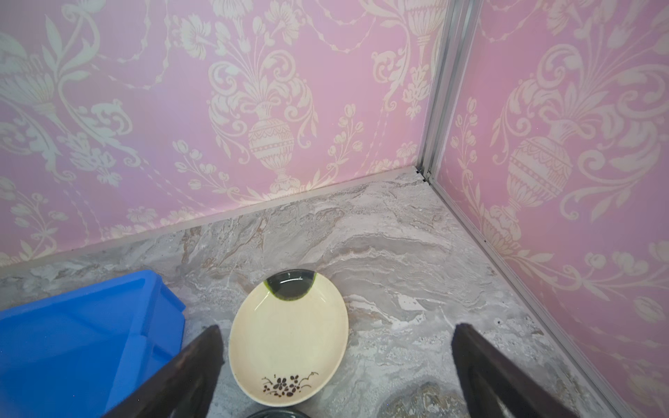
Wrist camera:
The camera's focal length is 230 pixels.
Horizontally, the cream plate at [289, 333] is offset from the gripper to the left.
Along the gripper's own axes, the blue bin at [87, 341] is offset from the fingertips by 12.9 in left, 7.9 in down and 5.3 in forward.
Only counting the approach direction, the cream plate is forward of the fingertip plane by 5.7 in.
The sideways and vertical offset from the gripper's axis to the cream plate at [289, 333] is 2.4 in left and 7.6 in down.
